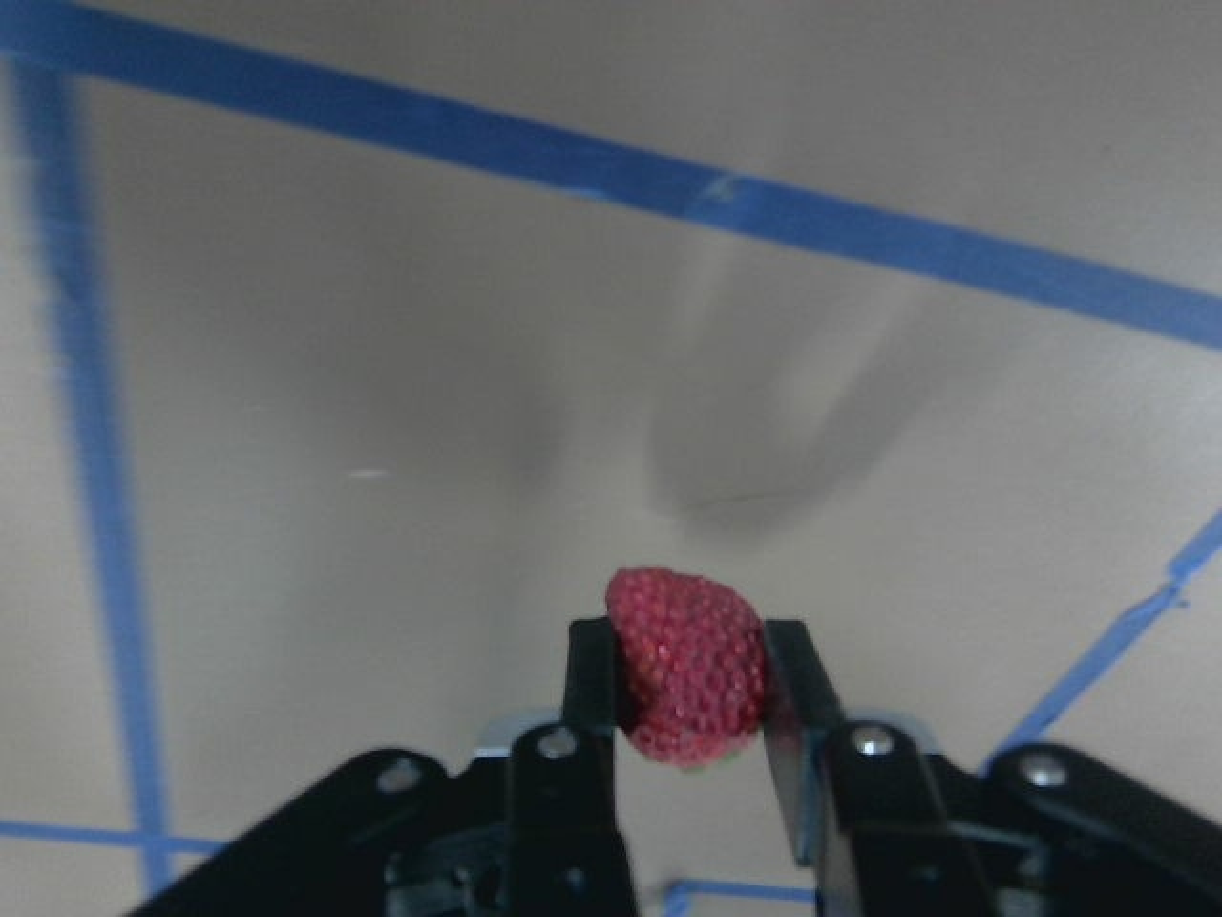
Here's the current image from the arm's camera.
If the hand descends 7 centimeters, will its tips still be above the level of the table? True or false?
false
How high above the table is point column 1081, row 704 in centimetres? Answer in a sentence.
Relative to the table, the height of point column 1081, row 704 is 0.0 centimeters.
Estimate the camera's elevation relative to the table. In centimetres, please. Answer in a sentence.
The lens's height over the table is 12.6 centimeters.
